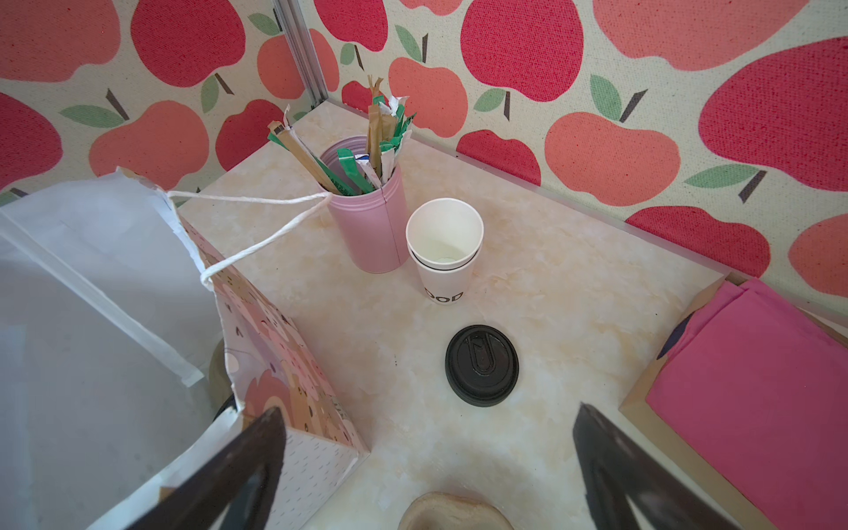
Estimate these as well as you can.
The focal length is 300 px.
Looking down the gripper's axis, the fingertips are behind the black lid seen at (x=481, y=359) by twenty centimetres.
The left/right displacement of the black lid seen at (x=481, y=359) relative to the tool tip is seven centimetres to the right.
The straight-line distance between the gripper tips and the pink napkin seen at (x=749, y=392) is forty centimetres.
